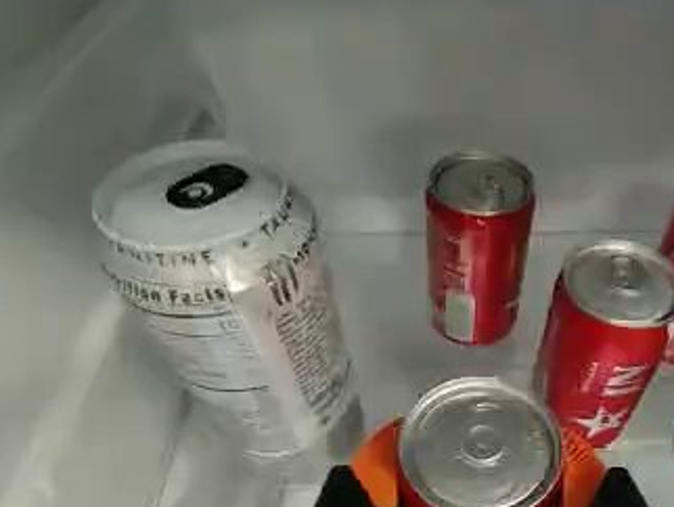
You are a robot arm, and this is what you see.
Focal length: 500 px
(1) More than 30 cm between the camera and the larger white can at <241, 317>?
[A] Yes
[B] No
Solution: B
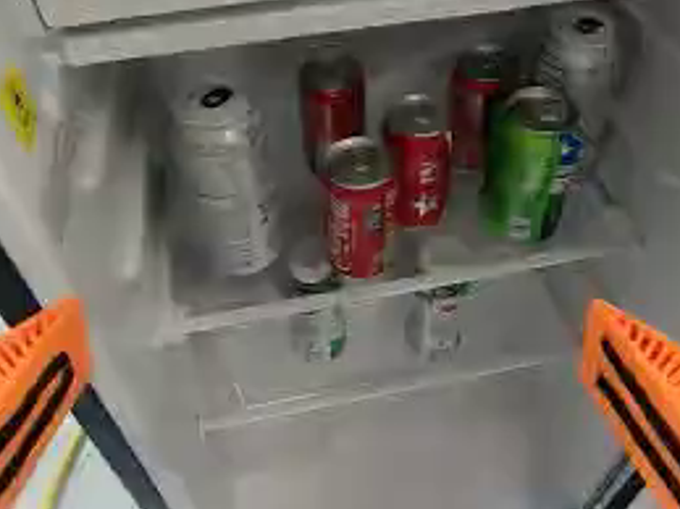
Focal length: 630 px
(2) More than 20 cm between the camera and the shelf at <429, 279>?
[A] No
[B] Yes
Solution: B
